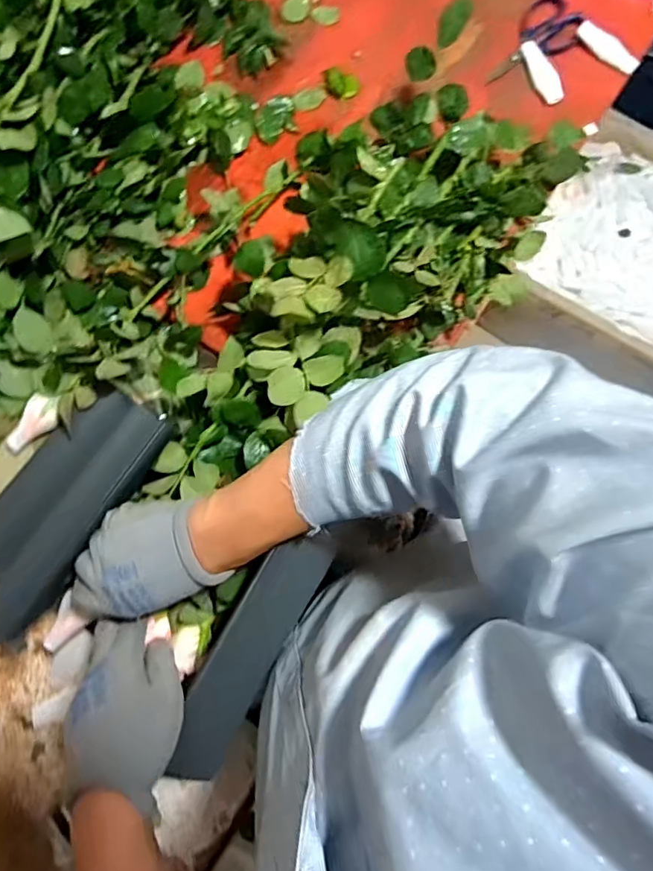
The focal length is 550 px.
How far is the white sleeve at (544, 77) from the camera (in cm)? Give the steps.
Edges: (526, 41), (555, 105)
True span ~ 9.2 cm
Span in pixels = sqrt((555 - 526)**2 + (105 - 41)**2) = 70 px
Depth = focal length * true span / span in pixels = 550 * 9.2 / 70 = 72.3 cm
